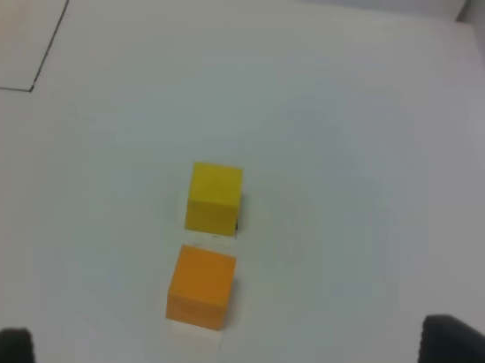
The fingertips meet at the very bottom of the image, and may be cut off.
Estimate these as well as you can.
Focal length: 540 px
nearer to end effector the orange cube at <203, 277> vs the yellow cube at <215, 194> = orange cube
